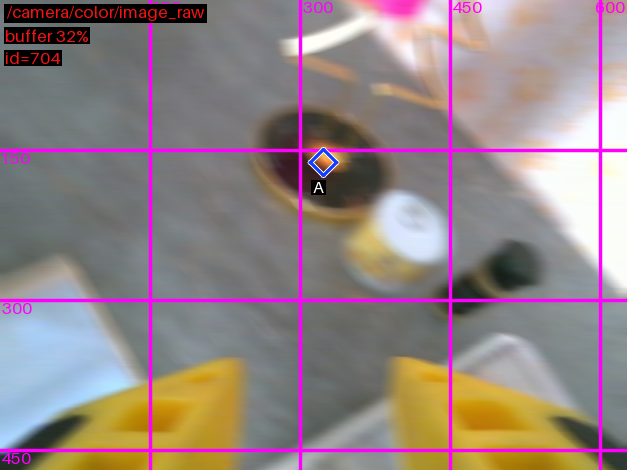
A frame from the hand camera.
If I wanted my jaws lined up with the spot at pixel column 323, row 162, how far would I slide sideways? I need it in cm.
0.6 cm right.

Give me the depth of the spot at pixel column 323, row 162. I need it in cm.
Around 40.5 cm.

